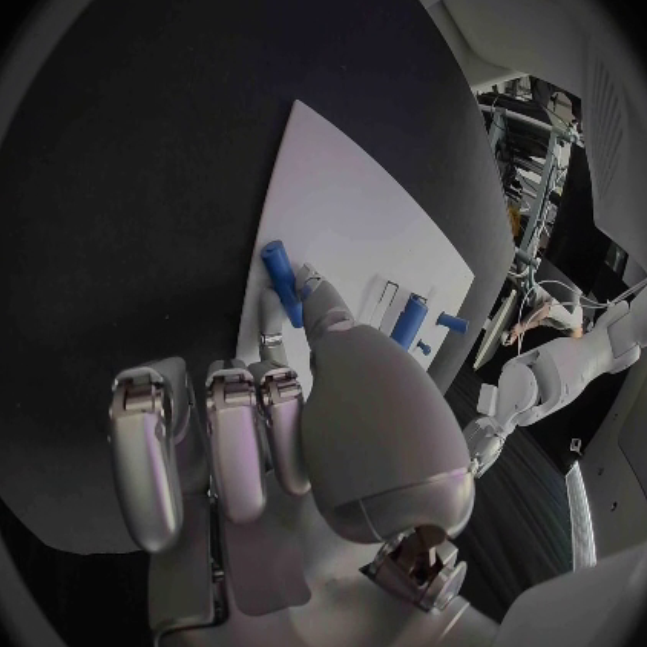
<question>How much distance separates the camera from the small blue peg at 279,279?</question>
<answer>12.1 cm.</answer>
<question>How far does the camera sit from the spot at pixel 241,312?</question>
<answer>12.9 cm.</answer>
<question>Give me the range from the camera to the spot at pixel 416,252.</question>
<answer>19.8 cm.</answer>
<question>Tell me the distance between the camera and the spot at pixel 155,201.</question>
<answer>7.7 cm.</answer>
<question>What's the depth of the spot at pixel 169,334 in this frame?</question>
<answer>10.8 cm.</answer>
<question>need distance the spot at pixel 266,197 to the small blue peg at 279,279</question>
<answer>4.0 cm.</answer>
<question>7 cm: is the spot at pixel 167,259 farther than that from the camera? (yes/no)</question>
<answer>Yes.</answer>
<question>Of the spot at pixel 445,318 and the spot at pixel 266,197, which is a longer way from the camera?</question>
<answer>The spot at pixel 445,318.</answer>
